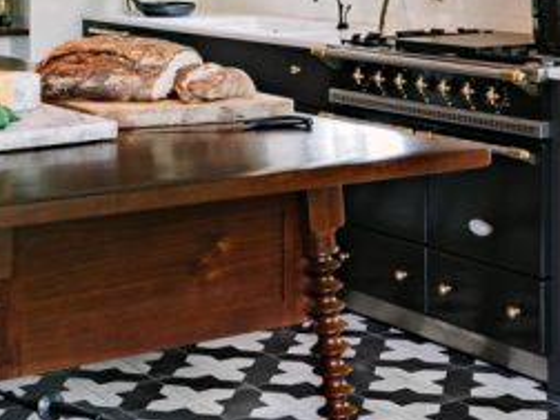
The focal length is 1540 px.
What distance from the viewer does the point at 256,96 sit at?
3.63 metres

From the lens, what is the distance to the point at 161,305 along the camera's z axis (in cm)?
319

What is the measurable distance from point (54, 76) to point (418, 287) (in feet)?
6.95

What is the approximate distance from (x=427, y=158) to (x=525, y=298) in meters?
1.88

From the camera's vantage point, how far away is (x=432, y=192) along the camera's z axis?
17.4 feet

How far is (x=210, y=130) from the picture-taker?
11.2 ft

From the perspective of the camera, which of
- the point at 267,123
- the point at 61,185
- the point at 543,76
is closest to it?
the point at 61,185

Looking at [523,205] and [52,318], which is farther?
[523,205]

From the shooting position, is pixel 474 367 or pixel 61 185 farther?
pixel 474 367

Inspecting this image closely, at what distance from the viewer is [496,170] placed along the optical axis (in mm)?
4978

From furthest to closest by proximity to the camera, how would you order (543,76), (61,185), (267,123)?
(543,76) > (267,123) > (61,185)

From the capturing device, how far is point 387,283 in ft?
18.4

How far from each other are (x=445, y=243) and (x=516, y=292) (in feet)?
1.30

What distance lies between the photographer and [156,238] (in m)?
3.17

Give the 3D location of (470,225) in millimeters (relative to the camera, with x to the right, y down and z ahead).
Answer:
(636, 52, 5131)

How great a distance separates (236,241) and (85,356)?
409 millimetres

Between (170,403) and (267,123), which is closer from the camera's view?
(267,123)

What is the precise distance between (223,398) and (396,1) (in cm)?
233

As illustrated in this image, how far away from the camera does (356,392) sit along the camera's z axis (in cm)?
489

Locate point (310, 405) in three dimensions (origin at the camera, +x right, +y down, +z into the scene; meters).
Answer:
(0.09, 0.61, 4.77)

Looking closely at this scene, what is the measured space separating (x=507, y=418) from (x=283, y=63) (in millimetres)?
1975

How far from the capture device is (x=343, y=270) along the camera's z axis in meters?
5.86

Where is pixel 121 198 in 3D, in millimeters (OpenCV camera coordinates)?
(-284, -20, 2758)
